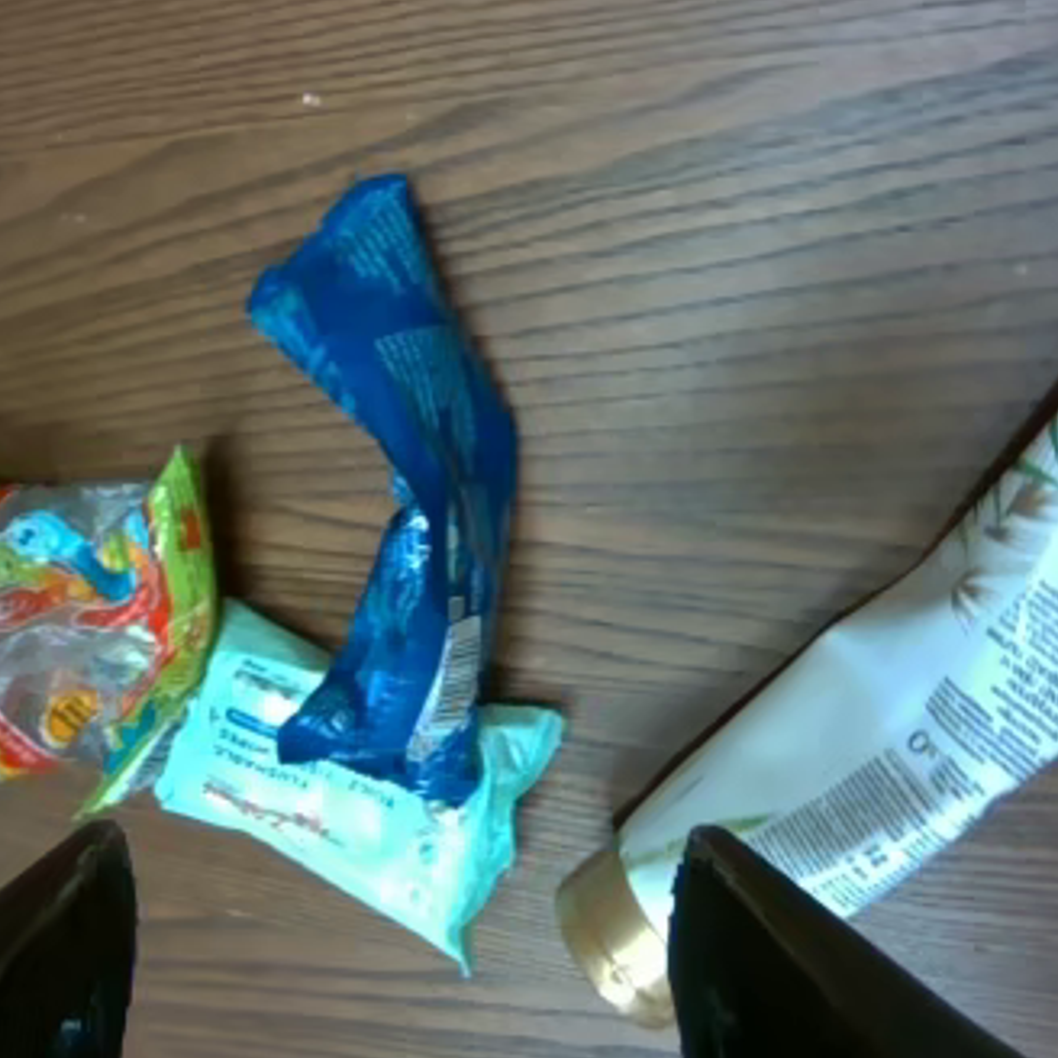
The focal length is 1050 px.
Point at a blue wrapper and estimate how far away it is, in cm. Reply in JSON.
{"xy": [353, 311], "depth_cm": 29.1}
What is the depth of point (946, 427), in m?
0.270
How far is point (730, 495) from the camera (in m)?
0.295
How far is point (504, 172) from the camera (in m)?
0.302
